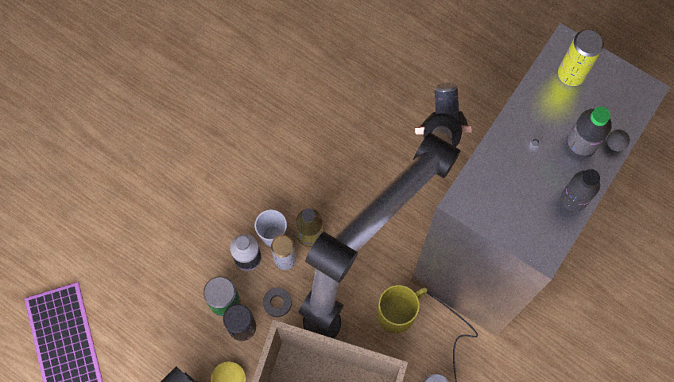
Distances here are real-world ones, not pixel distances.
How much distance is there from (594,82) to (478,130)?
25.23 inches

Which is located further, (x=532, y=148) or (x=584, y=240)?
(x=584, y=240)

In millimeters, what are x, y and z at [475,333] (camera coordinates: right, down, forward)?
(326, 336, 2285)

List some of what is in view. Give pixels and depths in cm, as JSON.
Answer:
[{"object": "can", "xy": [284, 252], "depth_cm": 220.5}]

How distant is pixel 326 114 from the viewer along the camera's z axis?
8.045ft

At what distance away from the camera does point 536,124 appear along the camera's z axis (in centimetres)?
178.8

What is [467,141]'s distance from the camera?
7.979 ft

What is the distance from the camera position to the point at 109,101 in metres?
2.46

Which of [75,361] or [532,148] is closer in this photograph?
[532,148]

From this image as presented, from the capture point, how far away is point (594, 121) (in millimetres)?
1648

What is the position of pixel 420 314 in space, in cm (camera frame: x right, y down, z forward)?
(19.7, 29.2, 229.9)

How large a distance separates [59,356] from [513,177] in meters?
1.16

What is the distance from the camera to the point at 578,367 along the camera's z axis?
2.26 m

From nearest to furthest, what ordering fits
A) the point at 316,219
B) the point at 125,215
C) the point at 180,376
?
the point at 180,376 < the point at 316,219 < the point at 125,215

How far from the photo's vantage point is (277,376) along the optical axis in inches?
88.62

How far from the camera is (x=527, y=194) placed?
1747 mm

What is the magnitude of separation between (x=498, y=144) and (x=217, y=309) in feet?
2.63

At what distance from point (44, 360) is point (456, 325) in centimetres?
96.4
